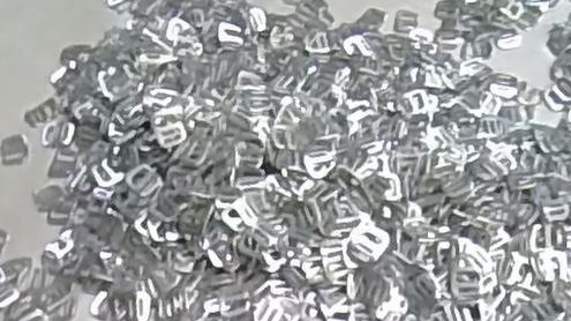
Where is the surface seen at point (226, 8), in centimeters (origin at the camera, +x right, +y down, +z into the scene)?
(-6.8, -17.7, 94.4)

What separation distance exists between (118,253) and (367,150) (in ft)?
0.797

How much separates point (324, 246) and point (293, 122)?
130 millimetres

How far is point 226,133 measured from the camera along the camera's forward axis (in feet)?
2.412

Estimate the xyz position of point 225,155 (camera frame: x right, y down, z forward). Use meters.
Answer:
(-0.054, -0.004, 0.721)

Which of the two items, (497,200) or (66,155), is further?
(66,155)

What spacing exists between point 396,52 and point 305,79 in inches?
4.82

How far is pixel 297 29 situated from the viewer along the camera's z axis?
0.906 meters

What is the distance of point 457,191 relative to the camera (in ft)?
2.274

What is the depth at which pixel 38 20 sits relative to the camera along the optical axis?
0.980 meters

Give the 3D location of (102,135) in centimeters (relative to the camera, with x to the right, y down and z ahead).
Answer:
(-18.4, -2.5, 81.4)

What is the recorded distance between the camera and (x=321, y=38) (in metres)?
0.882

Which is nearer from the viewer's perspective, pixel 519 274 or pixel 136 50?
pixel 519 274

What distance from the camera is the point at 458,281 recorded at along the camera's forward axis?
646 millimetres

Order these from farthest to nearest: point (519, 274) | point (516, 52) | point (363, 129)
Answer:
1. point (516, 52)
2. point (363, 129)
3. point (519, 274)

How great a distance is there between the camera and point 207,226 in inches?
27.45

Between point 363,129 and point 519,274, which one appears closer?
point 519,274

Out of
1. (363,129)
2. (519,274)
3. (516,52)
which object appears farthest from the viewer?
(516,52)

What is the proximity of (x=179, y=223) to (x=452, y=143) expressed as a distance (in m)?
0.265

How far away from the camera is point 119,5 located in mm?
983

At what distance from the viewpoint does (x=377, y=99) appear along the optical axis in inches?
30.99

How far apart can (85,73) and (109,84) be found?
0.074 metres

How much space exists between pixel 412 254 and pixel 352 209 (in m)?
0.066
